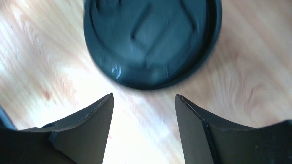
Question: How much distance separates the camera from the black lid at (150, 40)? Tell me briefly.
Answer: It's about 3.2 inches away.

